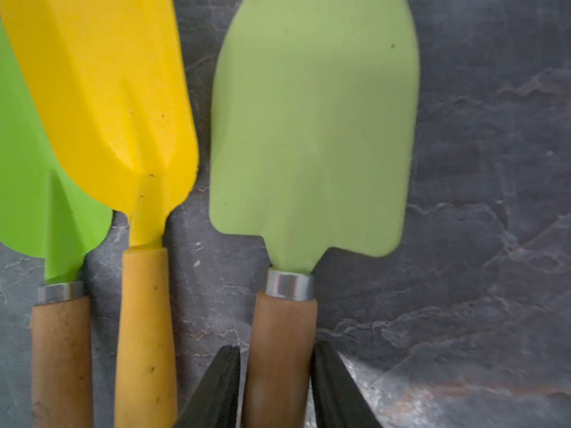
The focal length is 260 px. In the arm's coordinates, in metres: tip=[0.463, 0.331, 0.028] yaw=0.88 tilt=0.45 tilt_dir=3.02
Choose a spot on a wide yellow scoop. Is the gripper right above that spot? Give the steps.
Wide yellow scoop: at (97, 51)
Going straight down, the gripper lands at: (276, 365)
Offset right in the image ≈ -0.072 m
Offset up in the image ≈ 0.112 m
Image right, in the arm's axes = (cos(yaw), sin(yaw)) = (cos(0.88), sin(0.88)) = (0.637, 0.771)
Image up, in the arm's axes = (-sin(yaw), cos(yaw)) = (-0.771, 0.637)
Move = offset right × image right + offset up × image up = -0.072 × (0.637, 0.771) + 0.112 × (-0.771, 0.637) = (-0.132, 0.016) m
Goal = tip + move = (0.463, 0.331) + (-0.132, 0.016) = (0.331, 0.347) m
Length of the move = √((-0.132)² + 0.016²) = 0.133 m
Lined up (within 0.02 m)? 0.133 ≥ 0.02, so no
